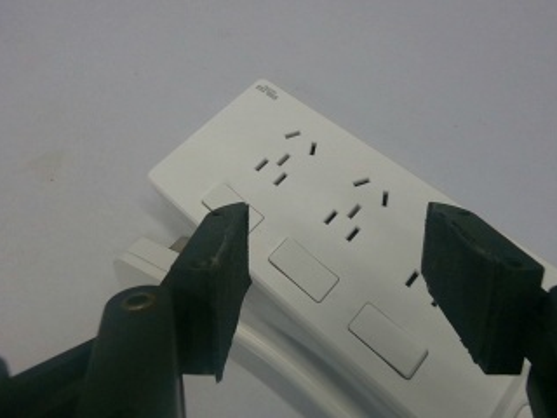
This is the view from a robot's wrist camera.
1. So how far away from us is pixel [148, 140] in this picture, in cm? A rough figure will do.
~23 cm.
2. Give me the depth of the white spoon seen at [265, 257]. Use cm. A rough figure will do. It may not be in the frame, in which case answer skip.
skip
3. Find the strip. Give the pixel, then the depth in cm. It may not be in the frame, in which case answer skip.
[326, 178], 18 cm
